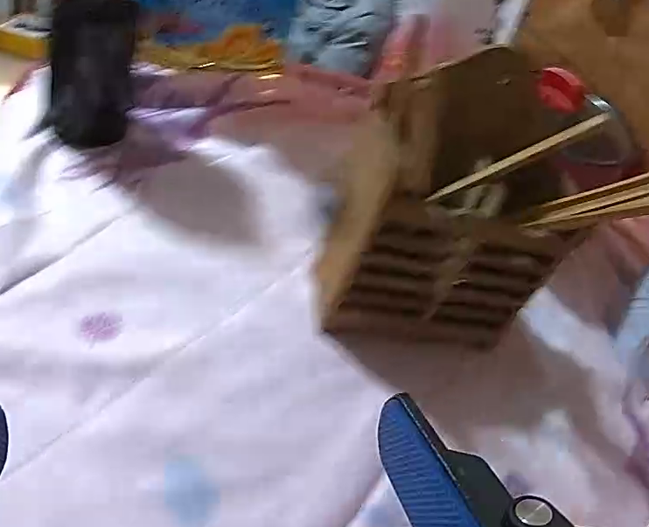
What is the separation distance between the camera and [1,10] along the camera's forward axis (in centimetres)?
193.0

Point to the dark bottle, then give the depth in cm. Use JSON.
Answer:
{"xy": [92, 14], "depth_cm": 33.9}

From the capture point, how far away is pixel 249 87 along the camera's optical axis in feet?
1.618

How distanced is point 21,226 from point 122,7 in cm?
18.1

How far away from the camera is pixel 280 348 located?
1.117 ft

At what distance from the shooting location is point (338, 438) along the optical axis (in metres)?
0.309

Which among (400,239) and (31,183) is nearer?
(400,239)

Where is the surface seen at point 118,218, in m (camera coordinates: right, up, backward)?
(-0.148, 0.033, -0.370)

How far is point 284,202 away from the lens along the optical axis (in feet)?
1.452

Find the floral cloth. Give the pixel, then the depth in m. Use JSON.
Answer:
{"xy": [122, 346], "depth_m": 0.299}

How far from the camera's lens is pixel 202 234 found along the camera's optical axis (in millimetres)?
387

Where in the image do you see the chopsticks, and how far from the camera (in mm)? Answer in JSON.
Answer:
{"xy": [595, 193], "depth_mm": 309}

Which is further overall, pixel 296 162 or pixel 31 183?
pixel 296 162

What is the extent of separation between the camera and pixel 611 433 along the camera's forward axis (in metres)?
0.392

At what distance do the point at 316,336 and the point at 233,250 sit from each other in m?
0.088

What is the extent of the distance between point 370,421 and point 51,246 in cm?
24.0

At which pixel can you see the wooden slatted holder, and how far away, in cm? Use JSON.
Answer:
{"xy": [437, 267], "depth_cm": 33.0}

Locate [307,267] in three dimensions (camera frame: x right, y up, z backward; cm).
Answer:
(-1.3, -0.3, -40.0)

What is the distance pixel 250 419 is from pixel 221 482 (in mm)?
43

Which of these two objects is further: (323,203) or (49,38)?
(323,203)

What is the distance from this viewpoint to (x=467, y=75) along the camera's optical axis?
0.302 m
